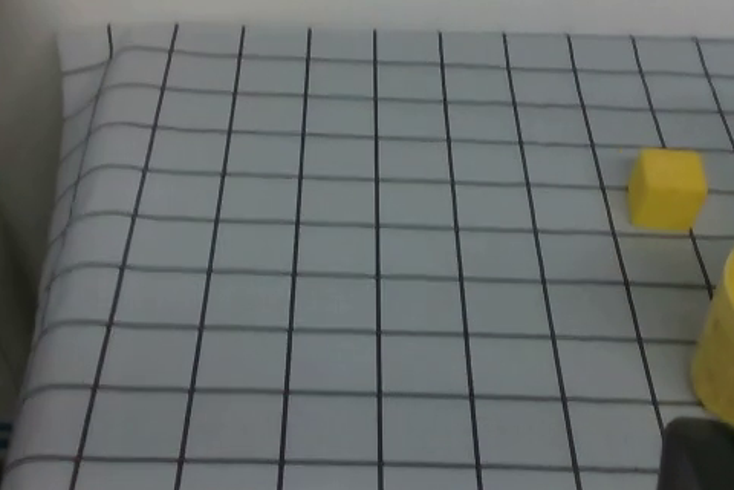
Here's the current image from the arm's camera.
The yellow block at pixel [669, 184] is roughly forty-eight millimetres across.
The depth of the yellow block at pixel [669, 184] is five hundred seventy-seven millimetres.
